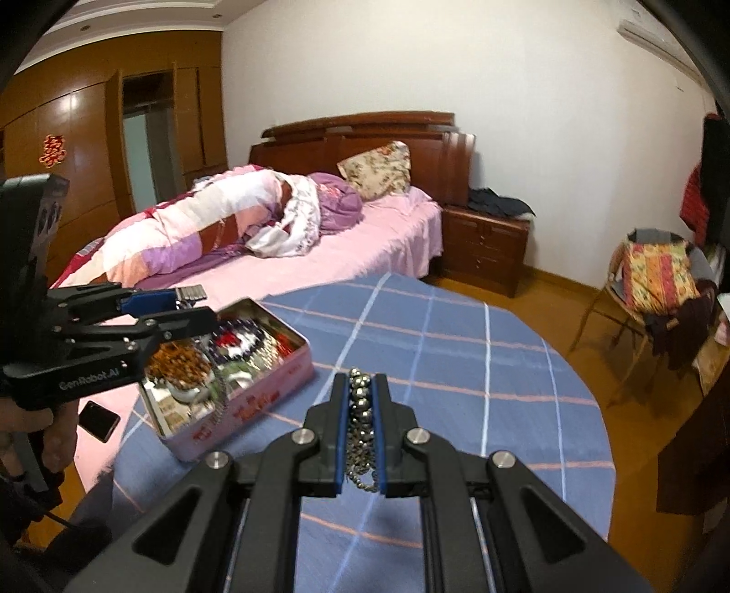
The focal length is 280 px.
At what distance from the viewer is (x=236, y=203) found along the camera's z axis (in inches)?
35.40

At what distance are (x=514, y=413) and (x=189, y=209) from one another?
1076 mm

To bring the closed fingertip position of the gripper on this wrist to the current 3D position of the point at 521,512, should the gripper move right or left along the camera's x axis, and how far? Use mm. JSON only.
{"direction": "right", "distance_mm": 37}

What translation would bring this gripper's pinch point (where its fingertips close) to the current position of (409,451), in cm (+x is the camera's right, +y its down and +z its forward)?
(1.5, 0.4, -5.5)

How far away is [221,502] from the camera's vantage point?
0.051 metres

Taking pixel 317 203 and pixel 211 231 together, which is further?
pixel 317 203

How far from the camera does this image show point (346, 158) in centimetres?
177.6

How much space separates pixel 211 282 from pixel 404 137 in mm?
1485

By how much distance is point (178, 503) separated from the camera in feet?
0.151

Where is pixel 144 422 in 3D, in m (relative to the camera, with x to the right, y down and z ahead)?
(-0.253, 0.133, 0.245)

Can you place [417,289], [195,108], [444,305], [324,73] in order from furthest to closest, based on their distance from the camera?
[195,108] > [324,73] > [417,289] > [444,305]

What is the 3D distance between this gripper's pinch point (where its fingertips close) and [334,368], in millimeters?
212

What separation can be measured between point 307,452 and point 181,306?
0.157 m

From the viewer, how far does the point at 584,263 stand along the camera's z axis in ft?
4.754

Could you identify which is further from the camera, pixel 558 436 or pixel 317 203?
pixel 317 203

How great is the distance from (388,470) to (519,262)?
1641 millimetres

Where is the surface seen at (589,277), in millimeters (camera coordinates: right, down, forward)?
(1659, -247, 1466)

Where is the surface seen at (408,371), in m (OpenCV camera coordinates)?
(0.063, 0.071, 0.327)

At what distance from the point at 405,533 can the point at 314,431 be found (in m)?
0.179

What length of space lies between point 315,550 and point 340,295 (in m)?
0.365

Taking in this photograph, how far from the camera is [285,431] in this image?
0.263 m

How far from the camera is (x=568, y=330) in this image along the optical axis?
1250mm

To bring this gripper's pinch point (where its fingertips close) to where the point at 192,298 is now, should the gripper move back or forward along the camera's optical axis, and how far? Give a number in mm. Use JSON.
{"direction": "forward", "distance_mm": 48}

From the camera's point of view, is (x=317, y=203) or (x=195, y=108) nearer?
(x=317, y=203)

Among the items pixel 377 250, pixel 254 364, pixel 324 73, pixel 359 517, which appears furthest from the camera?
pixel 324 73

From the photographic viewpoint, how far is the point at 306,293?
18.34 inches

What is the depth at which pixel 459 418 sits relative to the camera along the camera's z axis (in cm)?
26.5
